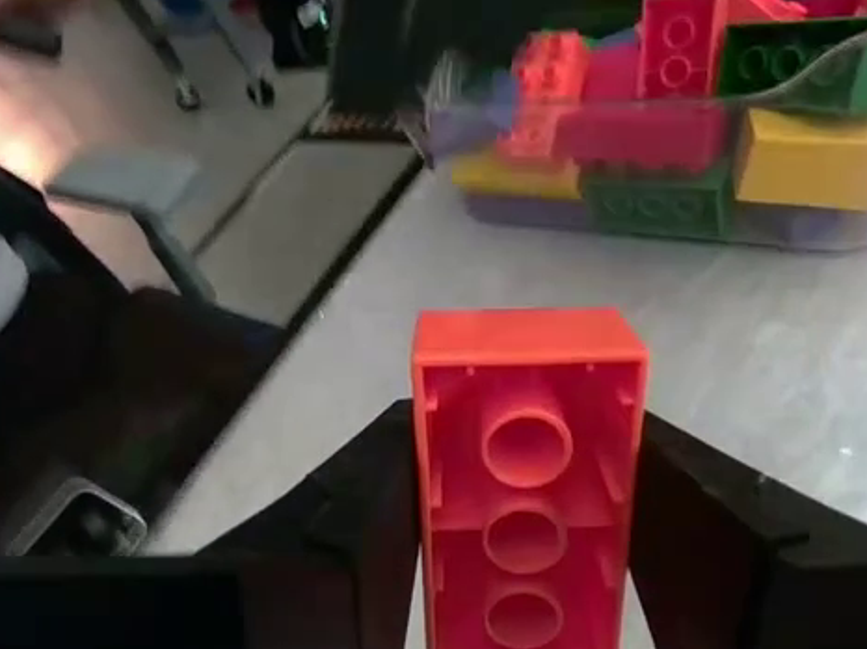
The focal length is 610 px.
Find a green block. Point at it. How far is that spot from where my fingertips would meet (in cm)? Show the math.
Where the fingertips would meet: at (511, 429), depth: about 10.9 cm
Green block: at (652, 205), depth: about 28.8 cm
Forward = object depth - fingertip depth = 28.8 - 10.9 = 17.9 cm
Right of the fingertips: about 8.5 cm
Down from the fingertips: about -7.6 cm
Straight-line distance = sqrt(forward^2 + right^2 + down^2) = sqrt(17.9^2 + 8.5^2 + (-7.6)^2) = 21.2 cm
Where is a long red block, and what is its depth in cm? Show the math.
Pixel: (529, 378)
Edges: (421, 484), (631, 484)
Size in pixels = 631 - 421 = 210 px
Real size: about 3.1 cm
Depth = focal length * real size / size in pixels = 610 * 3.1 / 210 = 9.0 cm
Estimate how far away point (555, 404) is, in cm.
8.6
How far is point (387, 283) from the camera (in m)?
0.357
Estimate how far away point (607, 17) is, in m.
0.415
